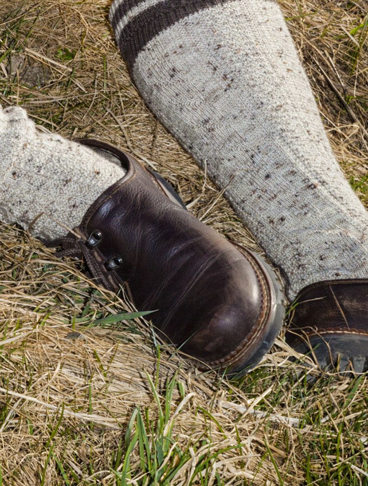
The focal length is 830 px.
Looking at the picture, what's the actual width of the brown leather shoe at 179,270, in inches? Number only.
3.6
